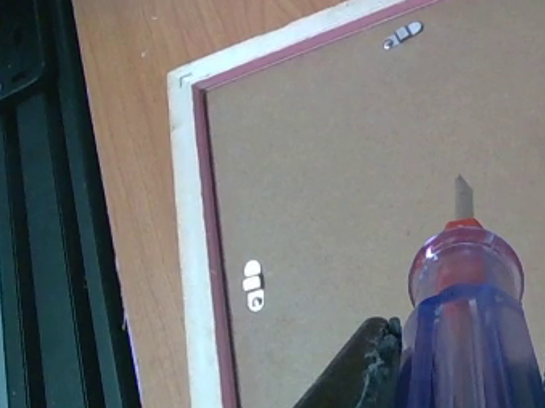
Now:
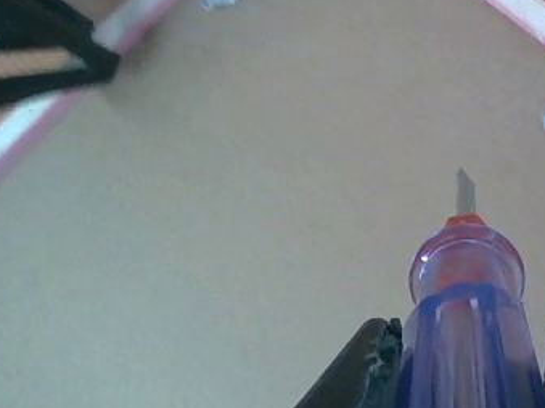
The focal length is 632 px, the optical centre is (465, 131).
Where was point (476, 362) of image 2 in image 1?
on the gripper
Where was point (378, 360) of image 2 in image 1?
on the gripper
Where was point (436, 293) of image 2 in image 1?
on the gripper
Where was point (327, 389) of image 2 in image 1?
on the gripper
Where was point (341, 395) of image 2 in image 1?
on the gripper
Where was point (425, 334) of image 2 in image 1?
on the gripper
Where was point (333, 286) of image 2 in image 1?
out of view
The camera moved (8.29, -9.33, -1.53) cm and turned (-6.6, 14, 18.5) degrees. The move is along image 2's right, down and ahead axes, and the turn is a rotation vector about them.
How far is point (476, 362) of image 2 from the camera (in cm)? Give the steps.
Same point in image 1: it moves with the camera, so can't triangulate
Depth ≈ 8.3 cm
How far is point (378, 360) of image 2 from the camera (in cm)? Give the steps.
Same point in image 1: it moves with the camera, so can't triangulate
Depth ≈ 7.7 cm
